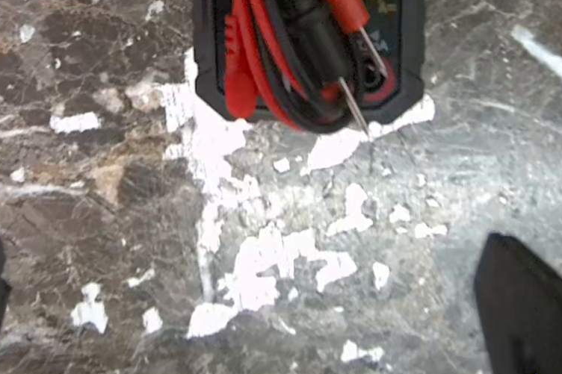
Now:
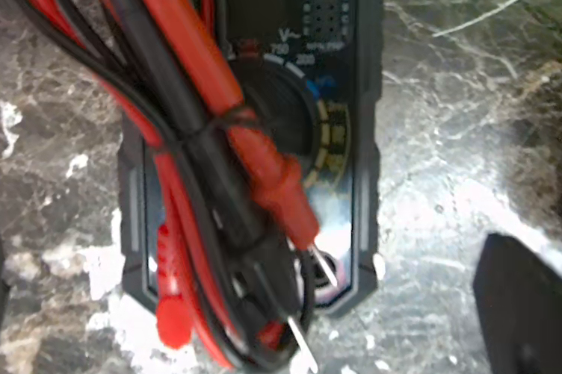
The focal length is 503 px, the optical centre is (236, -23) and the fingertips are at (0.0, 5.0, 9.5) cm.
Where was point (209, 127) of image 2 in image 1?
out of view
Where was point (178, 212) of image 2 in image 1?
out of view
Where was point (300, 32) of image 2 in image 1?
out of view
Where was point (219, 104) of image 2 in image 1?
out of view
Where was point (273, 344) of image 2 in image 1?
[329, 100]
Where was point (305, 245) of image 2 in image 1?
[353, 30]
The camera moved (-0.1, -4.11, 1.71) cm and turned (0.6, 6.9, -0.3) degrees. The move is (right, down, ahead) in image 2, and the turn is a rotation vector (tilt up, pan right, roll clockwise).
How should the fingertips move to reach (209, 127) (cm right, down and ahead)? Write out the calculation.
In image 1: out of view, so can't triangulate
Depth ≈ 10.1 cm
Right of the camera ≈ -0.5 cm
Down from the camera ≈ 2.8 cm
From the fingertips = (right, down, depth) − fingertips = (-0.5, 2.8, 10.1) − (0.0, 5.0, 9.5) = (-0.5, -2.2, 0.6) cm
Between the fingers? no
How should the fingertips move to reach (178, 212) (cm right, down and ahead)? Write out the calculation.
In image 1: out of view, so can't triangulate
Depth ≈ 10.1 cm
Right of the camera ≈ -1.2 cm
Down from the camera ≈ 4.4 cm
From the fingertips = (right, down, depth) − fingertips = (-1.2, 4.4, 10.1) − (0.0, 5.0, 9.5) = (-1.2, -0.6, 0.6) cm
Between the fingers? maybe
